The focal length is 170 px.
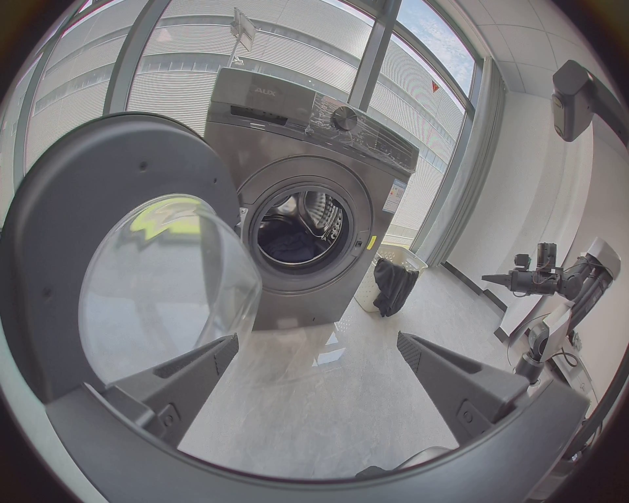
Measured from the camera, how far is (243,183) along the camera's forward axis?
0.352m

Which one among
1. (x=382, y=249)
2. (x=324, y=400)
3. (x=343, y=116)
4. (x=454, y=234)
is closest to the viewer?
(x=343, y=116)

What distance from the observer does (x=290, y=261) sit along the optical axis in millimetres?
622

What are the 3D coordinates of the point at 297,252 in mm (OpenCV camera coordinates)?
(-64, 3, 651)

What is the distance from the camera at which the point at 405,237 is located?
1.978m

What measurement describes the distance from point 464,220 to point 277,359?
7.982 feet

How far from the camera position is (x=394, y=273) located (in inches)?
30.22

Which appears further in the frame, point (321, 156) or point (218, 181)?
point (321, 156)

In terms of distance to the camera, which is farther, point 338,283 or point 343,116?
point 338,283

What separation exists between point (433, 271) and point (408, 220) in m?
0.720

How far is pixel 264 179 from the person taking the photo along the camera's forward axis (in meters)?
0.368

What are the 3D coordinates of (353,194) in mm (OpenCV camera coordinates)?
(112, -164, 465)

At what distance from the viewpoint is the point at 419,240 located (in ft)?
6.487

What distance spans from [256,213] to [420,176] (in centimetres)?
181.8

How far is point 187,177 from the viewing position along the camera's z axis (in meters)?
0.161

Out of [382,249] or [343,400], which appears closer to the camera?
[343,400]

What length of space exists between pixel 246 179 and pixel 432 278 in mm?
2032

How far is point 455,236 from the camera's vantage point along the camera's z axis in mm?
1764

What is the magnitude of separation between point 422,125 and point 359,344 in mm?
1852

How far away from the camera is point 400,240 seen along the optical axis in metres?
1.974

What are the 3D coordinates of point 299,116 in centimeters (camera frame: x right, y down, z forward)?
(-3.1, -28.4, 29.9)

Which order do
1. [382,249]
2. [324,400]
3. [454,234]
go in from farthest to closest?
[454,234] > [382,249] > [324,400]

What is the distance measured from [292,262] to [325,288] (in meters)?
0.162
